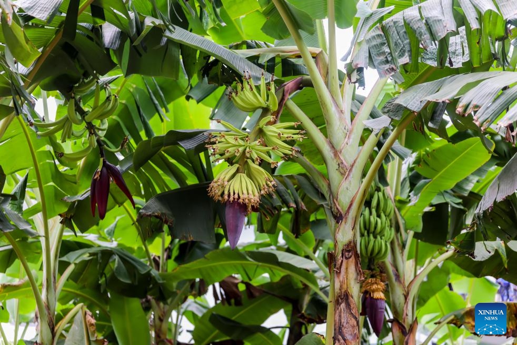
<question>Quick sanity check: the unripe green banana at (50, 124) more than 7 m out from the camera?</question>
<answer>no</answer>
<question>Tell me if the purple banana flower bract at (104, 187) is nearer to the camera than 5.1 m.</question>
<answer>yes</answer>
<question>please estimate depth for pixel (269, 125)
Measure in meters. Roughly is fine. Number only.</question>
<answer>3.6</answer>
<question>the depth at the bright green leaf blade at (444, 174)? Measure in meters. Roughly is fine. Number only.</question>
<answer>4.8</answer>
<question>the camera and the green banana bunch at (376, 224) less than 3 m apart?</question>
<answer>no</answer>
